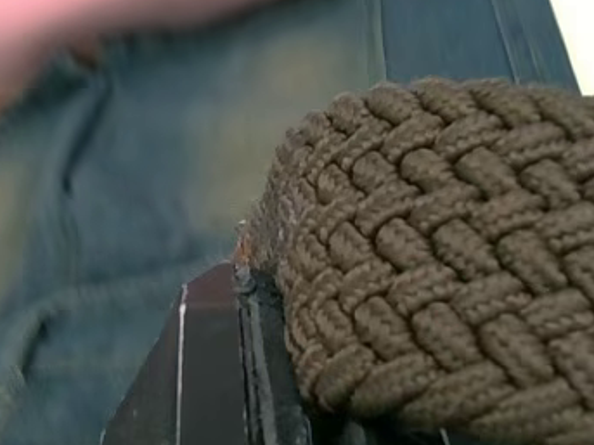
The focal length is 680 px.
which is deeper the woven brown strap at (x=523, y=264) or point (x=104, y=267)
point (x=104, y=267)
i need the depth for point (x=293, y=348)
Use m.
0.066
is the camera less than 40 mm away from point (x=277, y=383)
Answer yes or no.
no
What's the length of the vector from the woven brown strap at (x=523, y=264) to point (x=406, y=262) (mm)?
10
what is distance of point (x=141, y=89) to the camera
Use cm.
41.7
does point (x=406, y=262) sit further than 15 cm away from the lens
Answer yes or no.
no
